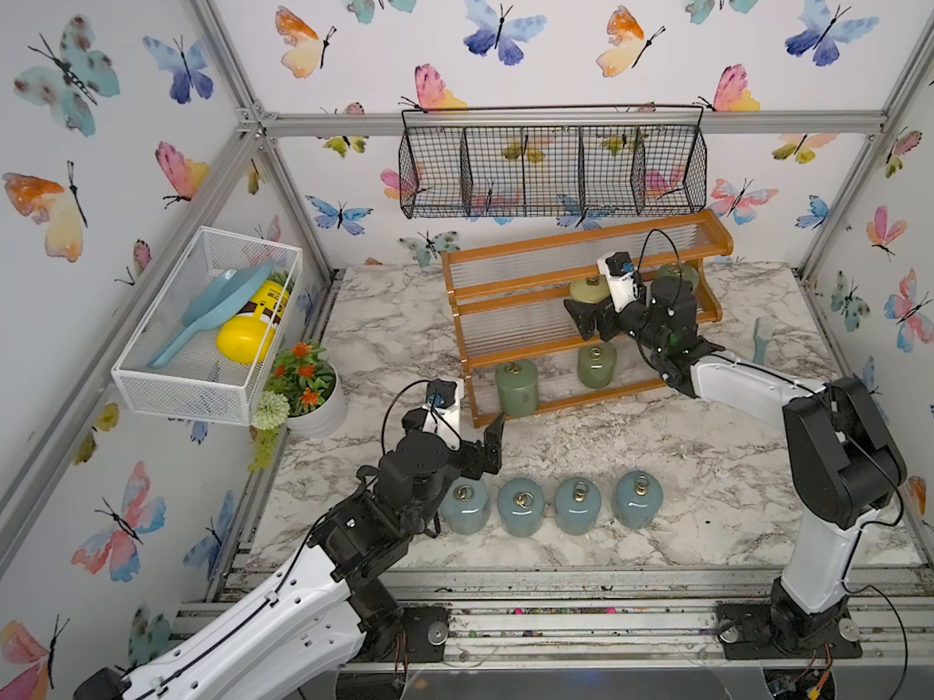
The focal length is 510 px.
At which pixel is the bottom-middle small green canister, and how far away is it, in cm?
(596, 372), 97.8 cm
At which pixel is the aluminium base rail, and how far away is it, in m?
(565, 615), 0.778 m
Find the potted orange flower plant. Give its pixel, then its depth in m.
(304, 394), 0.867 m
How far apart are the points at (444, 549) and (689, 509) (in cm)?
42.2
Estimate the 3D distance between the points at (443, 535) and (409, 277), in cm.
62.4
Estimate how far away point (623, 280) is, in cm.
78.4
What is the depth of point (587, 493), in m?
0.807
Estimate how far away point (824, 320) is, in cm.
120.8
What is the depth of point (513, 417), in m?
0.963
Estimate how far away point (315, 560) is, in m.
0.516
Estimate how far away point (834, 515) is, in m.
0.506
